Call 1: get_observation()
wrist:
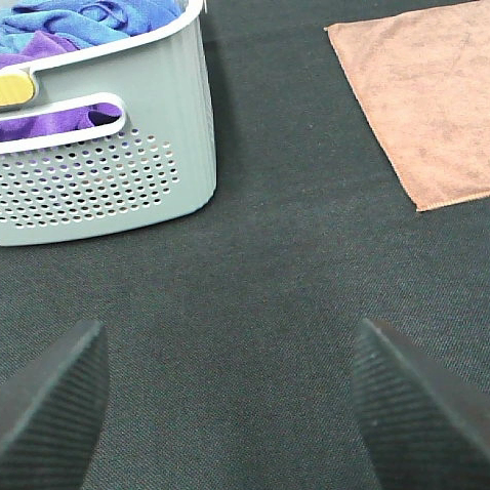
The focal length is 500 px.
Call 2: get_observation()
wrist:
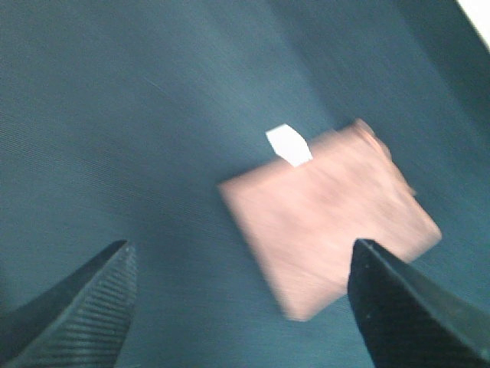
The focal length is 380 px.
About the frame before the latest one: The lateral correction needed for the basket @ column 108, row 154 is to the left.
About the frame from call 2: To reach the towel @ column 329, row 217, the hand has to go right.
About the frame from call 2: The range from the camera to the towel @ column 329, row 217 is 42.8 cm.
